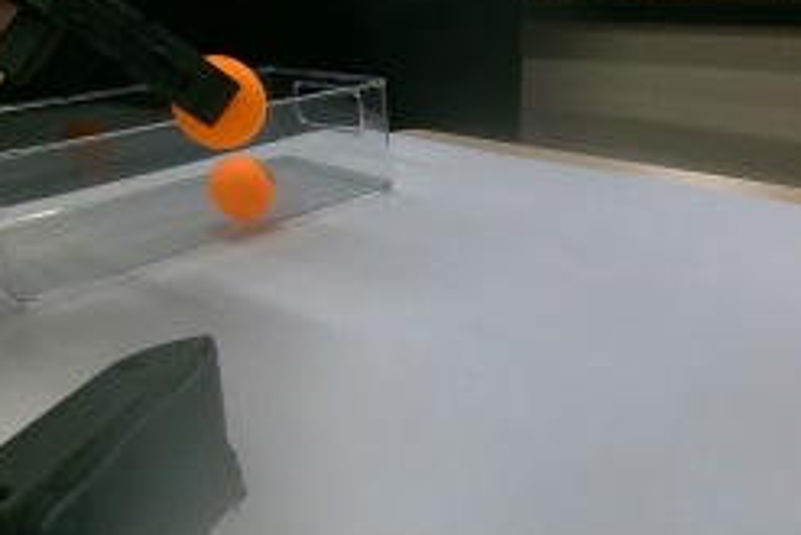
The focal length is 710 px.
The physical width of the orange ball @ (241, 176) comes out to 4 centimetres.
